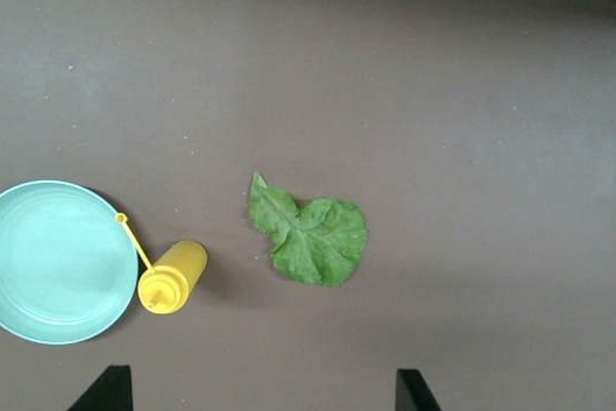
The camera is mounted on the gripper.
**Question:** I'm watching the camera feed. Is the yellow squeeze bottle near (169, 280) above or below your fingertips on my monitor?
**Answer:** above

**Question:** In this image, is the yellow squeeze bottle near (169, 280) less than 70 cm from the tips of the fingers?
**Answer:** yes

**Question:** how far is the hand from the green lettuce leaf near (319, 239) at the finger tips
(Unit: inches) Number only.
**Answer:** 15.8

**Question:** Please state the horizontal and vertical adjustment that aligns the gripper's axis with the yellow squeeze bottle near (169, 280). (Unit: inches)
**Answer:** left 4.1 and down 1.1

